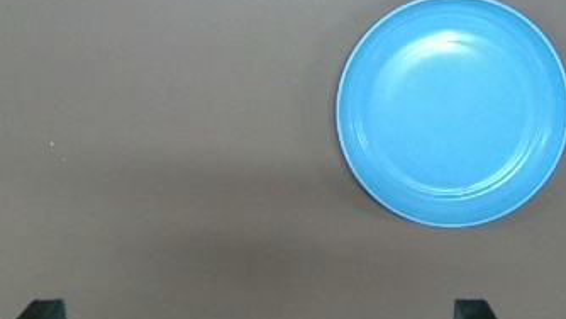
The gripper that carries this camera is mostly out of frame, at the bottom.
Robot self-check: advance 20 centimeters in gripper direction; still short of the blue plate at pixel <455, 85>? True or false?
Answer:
True
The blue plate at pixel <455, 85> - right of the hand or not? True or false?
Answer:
True
